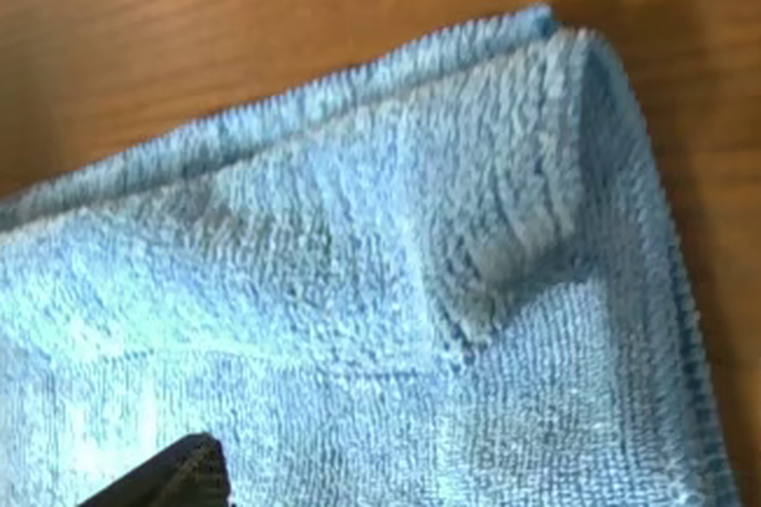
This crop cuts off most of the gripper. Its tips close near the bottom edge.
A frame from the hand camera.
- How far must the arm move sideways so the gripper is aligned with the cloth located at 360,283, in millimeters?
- 26 mm to the left
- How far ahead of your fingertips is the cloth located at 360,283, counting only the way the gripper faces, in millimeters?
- 60 mm
